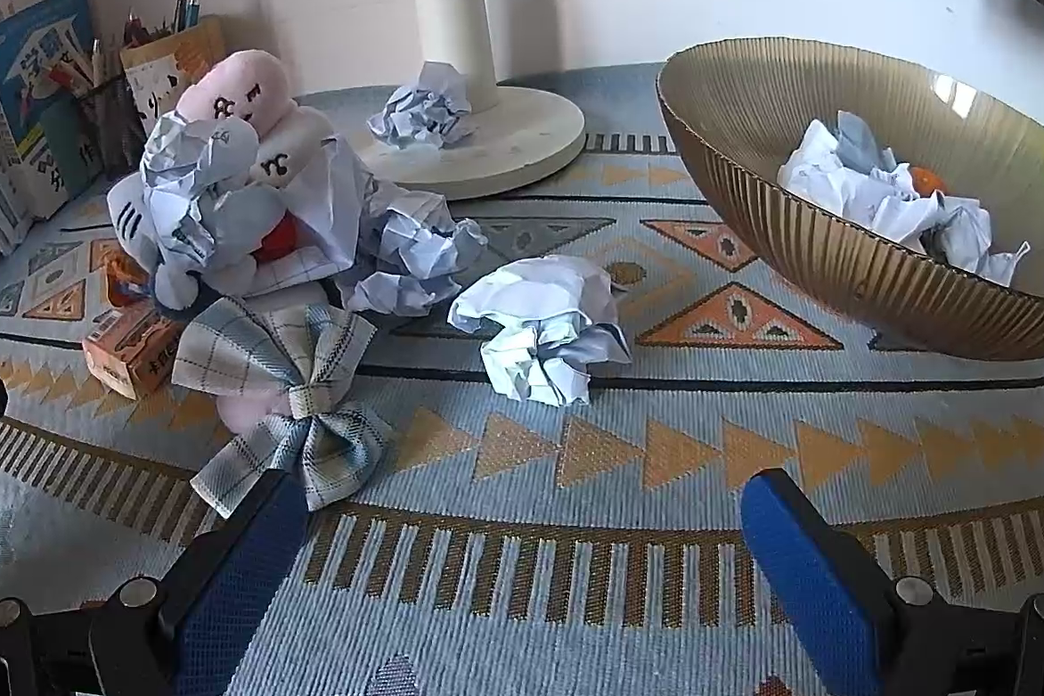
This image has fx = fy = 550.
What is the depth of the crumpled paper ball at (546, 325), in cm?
18.6
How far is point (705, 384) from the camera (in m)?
0.195
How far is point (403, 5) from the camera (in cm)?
37.8
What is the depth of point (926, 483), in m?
0.150
